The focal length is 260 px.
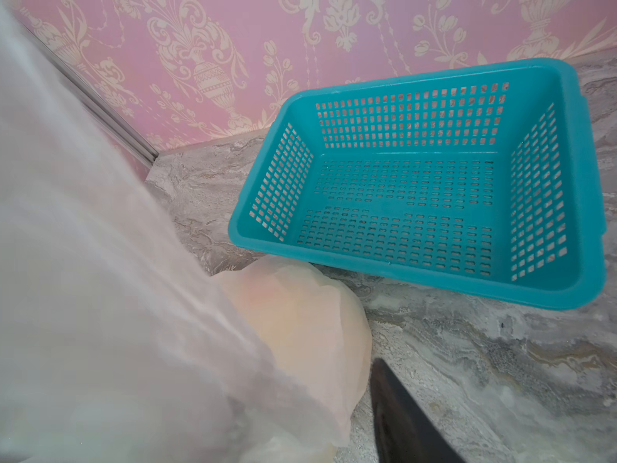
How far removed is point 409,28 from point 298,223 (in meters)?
0.347

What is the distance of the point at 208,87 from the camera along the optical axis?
561mm

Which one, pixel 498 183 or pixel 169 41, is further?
pixel 169 41

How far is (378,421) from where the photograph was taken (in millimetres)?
87

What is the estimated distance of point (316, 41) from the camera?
1.502 ft

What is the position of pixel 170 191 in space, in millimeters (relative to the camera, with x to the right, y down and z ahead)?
(-338, -92, 619)

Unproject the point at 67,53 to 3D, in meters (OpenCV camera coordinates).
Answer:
(-0.520, -0.359, 0.531)

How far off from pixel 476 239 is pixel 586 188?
0.407 feet

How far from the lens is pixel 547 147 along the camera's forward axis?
280 mm

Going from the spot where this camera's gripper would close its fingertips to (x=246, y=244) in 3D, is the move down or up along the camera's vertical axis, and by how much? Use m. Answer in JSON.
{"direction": "up", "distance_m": 0.035}

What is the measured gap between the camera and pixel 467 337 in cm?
29.3

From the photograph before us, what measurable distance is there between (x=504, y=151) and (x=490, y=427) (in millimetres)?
313

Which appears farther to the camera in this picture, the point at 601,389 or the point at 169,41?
the point at 169,41

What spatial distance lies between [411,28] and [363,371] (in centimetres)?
48.0

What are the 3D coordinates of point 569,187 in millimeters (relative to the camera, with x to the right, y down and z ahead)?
(225, -36, 232)

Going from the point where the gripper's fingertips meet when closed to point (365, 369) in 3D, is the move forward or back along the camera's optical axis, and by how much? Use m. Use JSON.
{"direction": "forward", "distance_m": 0.167}

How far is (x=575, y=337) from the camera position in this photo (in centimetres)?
26.6

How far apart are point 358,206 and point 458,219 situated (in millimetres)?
139

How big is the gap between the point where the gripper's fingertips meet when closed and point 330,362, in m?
0.144

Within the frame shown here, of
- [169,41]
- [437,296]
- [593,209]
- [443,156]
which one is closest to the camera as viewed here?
[593,209]

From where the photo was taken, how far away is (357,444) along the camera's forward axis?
0.279 metres

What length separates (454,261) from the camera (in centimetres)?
33.5

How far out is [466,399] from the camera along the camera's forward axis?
0.885 feet

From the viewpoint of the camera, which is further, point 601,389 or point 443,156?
point 443,156

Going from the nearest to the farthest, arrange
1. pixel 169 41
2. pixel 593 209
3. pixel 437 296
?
pixel 593 209 < pixel 437 296 < pixel 169 41

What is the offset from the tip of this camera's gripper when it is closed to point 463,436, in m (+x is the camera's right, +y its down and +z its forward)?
(0.151, 0.134, 0.162)

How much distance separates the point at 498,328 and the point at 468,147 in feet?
0.779
